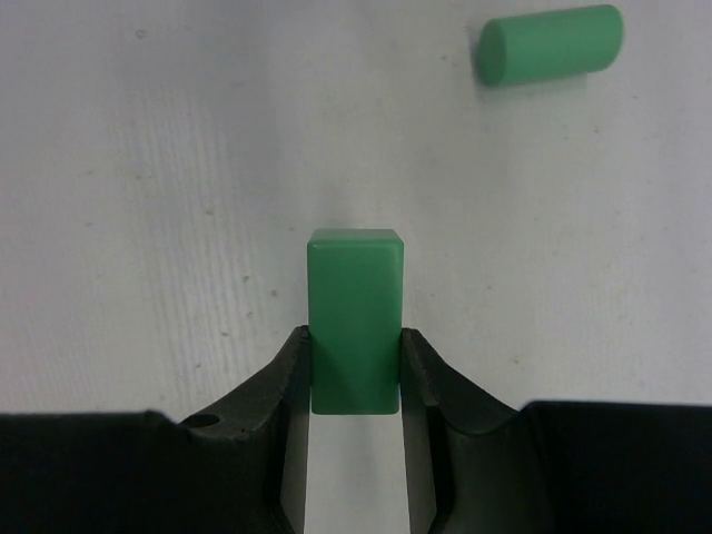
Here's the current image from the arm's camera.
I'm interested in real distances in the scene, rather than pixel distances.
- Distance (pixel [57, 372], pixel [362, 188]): 0.172 m
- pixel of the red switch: not in the image
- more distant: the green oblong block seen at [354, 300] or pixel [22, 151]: pixel [22, 151]
